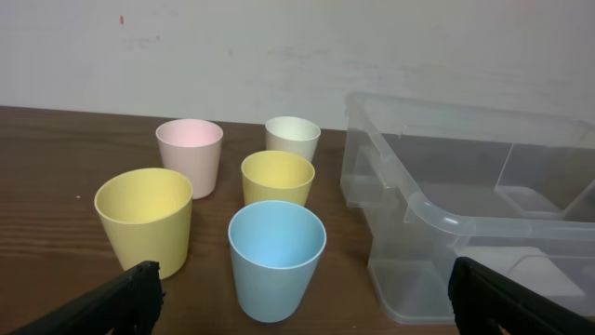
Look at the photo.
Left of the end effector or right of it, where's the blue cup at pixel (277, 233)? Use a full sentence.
To reach the blue cup at pixel (277, 233), the hand has to go left.
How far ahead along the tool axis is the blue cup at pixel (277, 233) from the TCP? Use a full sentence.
Looking down the gripper's axis, the fingertips are behind the blue cup at pixel (277, 233) by 0.152 meters.
